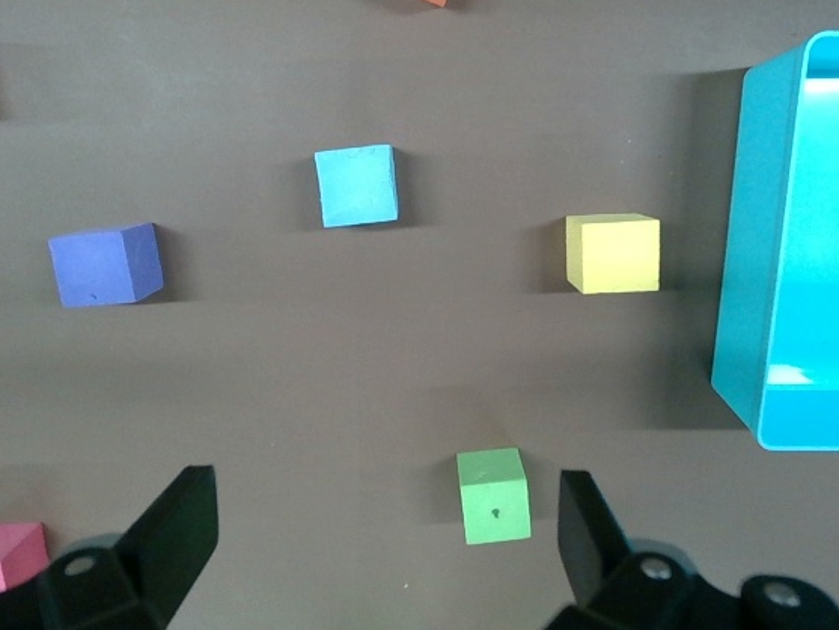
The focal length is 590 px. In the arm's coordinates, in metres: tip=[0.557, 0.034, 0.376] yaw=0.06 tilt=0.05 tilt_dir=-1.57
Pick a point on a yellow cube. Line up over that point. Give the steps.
Yellow cube: pixel (610, 249)
Going straight down, the gripper lands at: (417, 266)
Offset right in the image ≈ 0.162 m
Offset up in the image ≈ 0.022 m
Image right, in the arm's axes = (cos(yaw), sin(yaw)) = (cos(0.06), sin(0.06)) = (0.998, 0.060)
Image up, in the arm's axes = (-sin(yaw), cos(yaw)) = (-0.060, 0.998)
Move = offset right × image right + offset up × image up = 0.162 × (0.998, 0.060) + 0.022 × (-0.060, 0.998) = (0.160, 0.032) m
Goal = tip + move = (0.557, 0.034) + (0.160, 0.032) = (0.717, 0.066) m
Distance to move = √(0.160² + 0.032²) = 0.163 m
Already lined up (within 0.02 m)? 0.163 ≥ 0.02, so no
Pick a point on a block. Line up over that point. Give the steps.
Block: pixel (104, 267)
Going straight down, the gripper lands at: (417, 266)
Offset right in the image ≈ -0.257 m
Offset up in the image ≈ 0.011 m
Image right, in the arm's axes = (cos(yaw), sin(yaw)) = (cos(0.06), sin(0.06)) = (0.998, 0.060)
Image up, in the arm's axes = (-sin(yaw), cos(yaw)) = (-0.060, 0.998)
Move = offset right × image right + offset up × image up = -0.257 × (0.998, 0.060) + 0.011 × (-0.060, 0.998) = (-0.257, -0.004) m
Goal = tip + move = (0.557, 0.034) + (-0.257, -0.004) = (0.300, 0.030) m
Distance to move = √((-0.257)² + (-0.004)²) = 0.257 m
Already lined up (within 0.02 m)? 0.257 ≥ 0.02, so no
